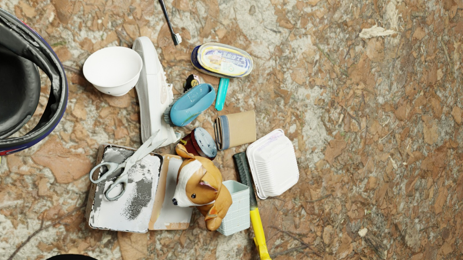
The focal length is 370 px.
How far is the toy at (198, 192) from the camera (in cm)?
79.1
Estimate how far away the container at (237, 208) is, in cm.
94.4
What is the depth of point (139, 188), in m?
0.783
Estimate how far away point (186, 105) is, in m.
0.763
